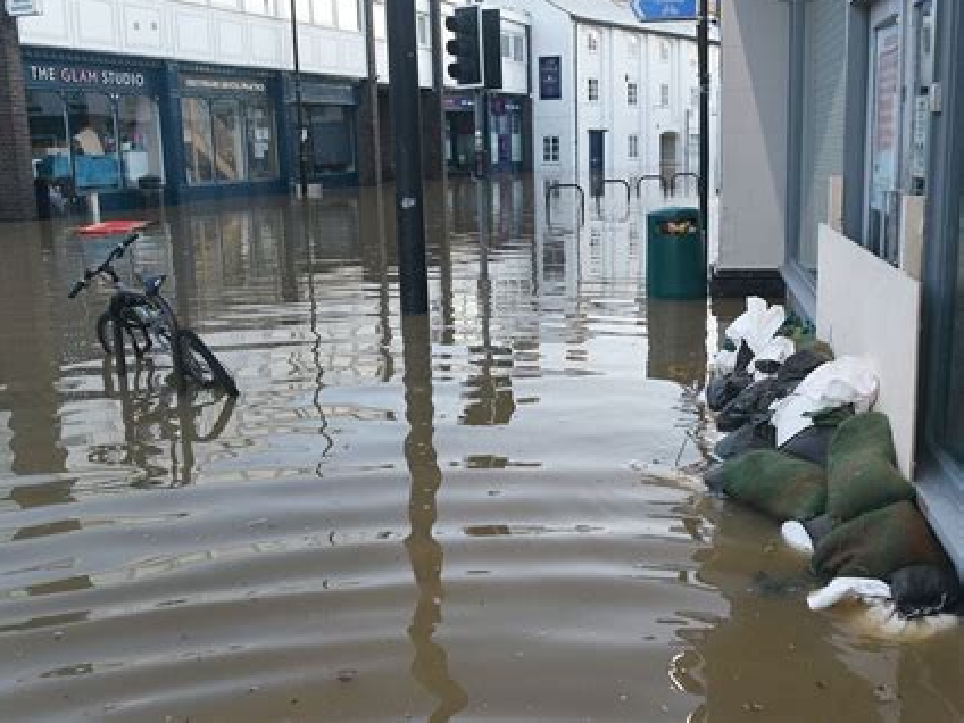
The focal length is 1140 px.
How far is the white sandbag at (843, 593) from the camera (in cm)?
374.6
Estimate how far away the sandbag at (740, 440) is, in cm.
542.2
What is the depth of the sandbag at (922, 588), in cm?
364.6
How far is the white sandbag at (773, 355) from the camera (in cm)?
629.7
